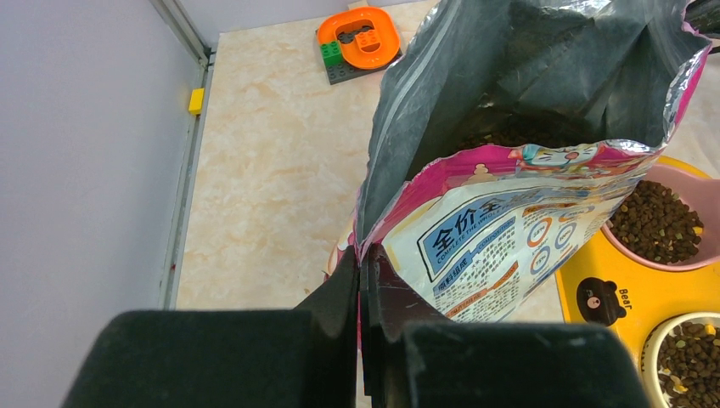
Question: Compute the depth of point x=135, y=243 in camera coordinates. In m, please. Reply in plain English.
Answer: The depth is 0.506 meters.

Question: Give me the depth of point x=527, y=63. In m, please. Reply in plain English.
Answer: It's about 0.185 meters away.

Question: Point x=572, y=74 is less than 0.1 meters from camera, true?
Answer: No.

